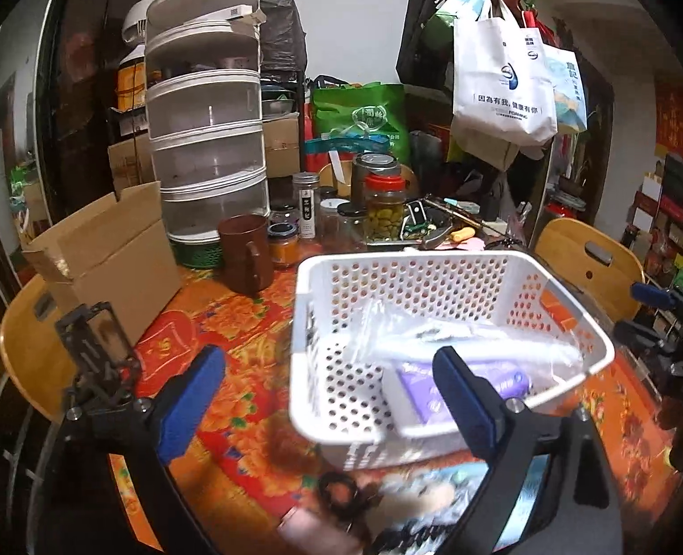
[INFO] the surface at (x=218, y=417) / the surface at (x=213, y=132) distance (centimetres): 42.3
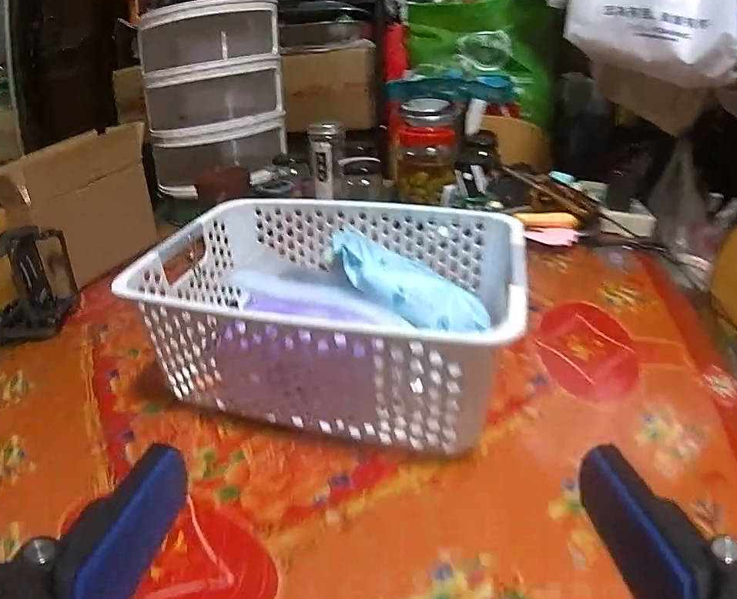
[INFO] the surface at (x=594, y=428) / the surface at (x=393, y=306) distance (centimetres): 19.8
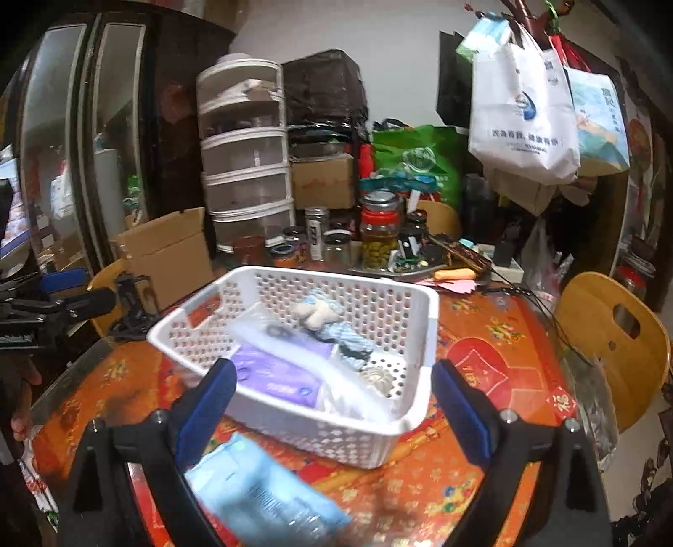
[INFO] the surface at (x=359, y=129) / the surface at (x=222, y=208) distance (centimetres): 67.3
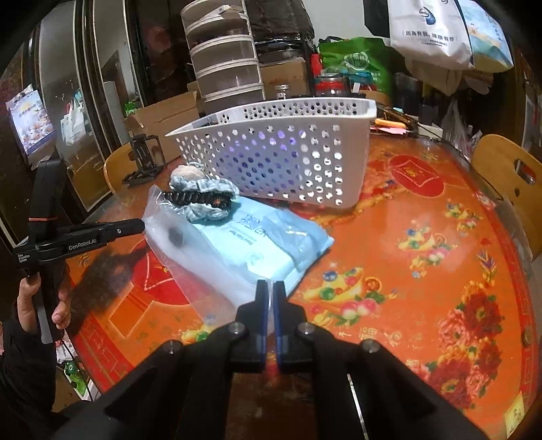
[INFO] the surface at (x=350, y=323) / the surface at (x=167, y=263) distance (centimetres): 20.8
